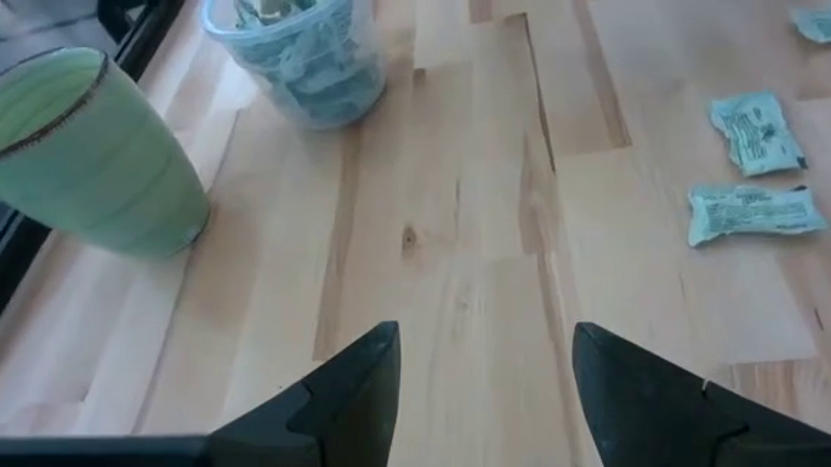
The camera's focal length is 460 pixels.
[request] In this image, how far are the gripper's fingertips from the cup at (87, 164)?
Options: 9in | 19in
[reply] 9in
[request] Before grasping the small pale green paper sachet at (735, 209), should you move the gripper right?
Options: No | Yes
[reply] Yes
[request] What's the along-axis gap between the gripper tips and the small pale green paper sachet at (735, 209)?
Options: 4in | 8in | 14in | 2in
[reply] 4in
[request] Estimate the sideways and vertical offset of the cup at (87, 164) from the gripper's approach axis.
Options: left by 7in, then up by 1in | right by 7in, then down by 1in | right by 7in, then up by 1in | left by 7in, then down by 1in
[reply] left by 7in, then up by 1in
